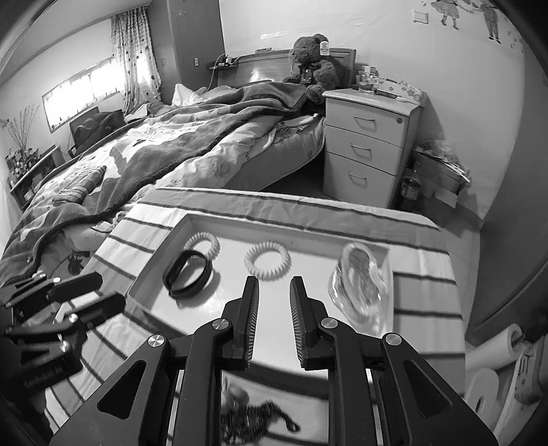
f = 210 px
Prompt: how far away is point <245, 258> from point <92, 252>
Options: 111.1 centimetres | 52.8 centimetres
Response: 52.8 centimetres

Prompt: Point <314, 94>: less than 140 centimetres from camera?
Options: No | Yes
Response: Yes

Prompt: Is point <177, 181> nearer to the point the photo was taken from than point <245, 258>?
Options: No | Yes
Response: No

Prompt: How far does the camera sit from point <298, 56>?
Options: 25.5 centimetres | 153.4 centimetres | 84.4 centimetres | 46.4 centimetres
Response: 84.4 centimetres

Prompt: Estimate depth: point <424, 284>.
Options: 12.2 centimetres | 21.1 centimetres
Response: 21.1 centimetres

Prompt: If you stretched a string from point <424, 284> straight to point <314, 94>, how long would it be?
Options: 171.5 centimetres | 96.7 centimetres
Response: 96.7 centimetres

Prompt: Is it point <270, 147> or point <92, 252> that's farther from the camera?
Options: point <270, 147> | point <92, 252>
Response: point <270, 147>

